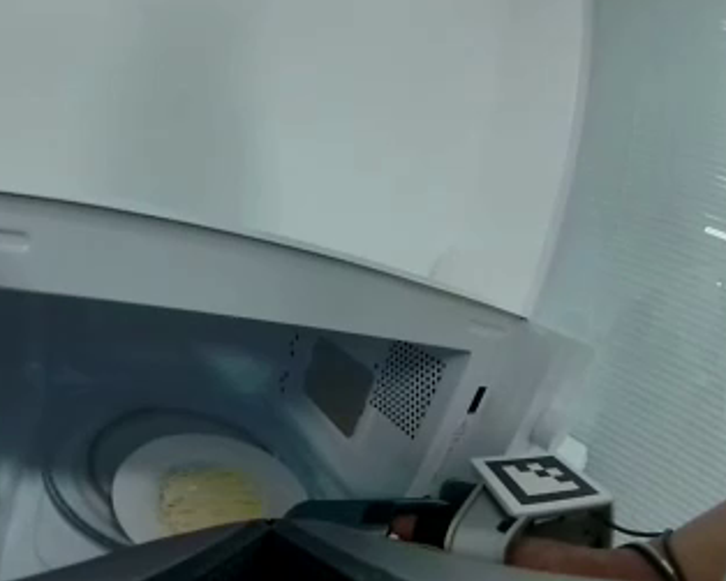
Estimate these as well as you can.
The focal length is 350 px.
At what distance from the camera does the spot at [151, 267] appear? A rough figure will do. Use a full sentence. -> Measured from the camera, the spot at [151, 267] is 11 cm away.
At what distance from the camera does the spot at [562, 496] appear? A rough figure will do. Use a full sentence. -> Measured from the camera, the spot at [562, 496] is 17 cm away.
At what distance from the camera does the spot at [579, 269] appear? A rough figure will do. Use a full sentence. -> Measured from the camera, the spot at [579, 269] is 99 cm away.
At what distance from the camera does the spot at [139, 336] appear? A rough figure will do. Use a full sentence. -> Measured from the camera, the spot at [139, 336] is 34 cm away.
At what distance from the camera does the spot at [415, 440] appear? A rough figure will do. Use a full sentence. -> Measured from the camera, the spot at [415, 440] is 25 cm away.
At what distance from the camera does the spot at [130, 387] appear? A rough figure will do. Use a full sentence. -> Measured from the camera, the spot at [130, 387] is 32 cm away.
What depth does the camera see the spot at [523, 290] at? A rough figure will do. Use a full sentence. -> From the viewpoint of this photo, the spot at [523, 290] is 107 cm away.
